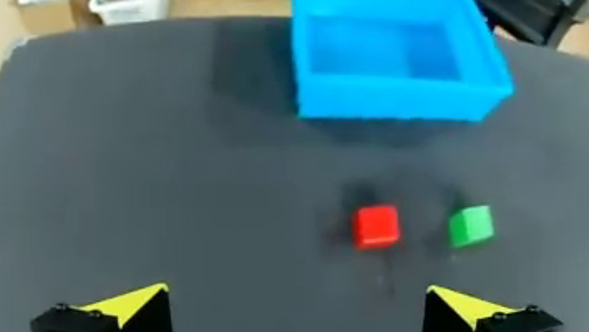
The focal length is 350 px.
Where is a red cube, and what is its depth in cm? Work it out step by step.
Position in the image: (375, 224)
Endpoints: (373, 206), (379, 247)
Size in the image = √((379 − 373)² + (247 − 206)²) = 41 px
Actual size ≈ 3.5 cm
Distance from the camera = focal length × actual size ÷ size in the image = 350 × 3.5 ÷ 41 = 29.9 cm
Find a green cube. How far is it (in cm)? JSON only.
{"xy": [472, 224], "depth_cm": 29.3}
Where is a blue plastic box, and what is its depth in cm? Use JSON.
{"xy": [387, 45], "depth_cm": 40.8}
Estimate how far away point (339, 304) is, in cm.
28.2
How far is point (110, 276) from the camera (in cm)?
26.7
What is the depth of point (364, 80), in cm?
29.6
